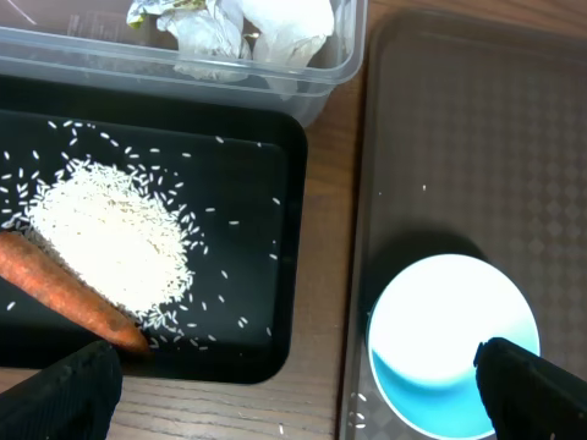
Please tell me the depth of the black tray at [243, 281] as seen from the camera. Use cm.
29.9 centimeters
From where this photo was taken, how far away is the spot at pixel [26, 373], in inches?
10.7 inches
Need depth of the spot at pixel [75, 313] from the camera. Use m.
0.263 meters
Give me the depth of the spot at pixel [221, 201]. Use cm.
30.8 centimeters
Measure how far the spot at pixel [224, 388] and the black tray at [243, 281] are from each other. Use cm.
7.7 centimeters
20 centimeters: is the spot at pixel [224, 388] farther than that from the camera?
Yep
